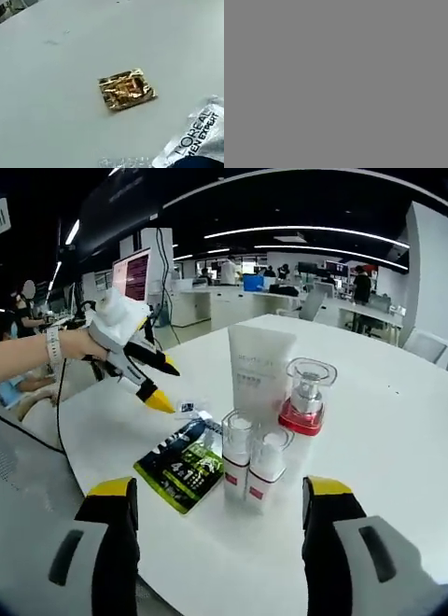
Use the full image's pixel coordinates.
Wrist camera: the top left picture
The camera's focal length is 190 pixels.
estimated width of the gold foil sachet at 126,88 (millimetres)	60
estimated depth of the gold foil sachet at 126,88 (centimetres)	25
